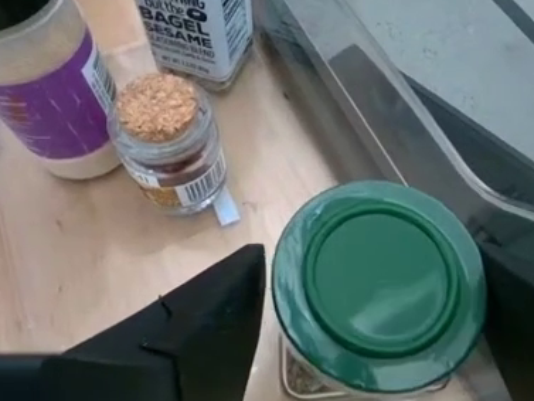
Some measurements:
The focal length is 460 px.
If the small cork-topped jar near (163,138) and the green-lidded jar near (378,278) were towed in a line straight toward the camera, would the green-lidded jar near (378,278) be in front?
Yes
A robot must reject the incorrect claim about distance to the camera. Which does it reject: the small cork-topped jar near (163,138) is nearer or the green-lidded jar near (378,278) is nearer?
The small cork-topped jar is nearer
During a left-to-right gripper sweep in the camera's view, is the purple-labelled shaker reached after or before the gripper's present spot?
Before
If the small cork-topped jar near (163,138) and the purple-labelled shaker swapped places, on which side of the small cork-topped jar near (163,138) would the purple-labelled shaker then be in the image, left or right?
Right
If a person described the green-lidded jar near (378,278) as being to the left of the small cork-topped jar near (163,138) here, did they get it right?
No
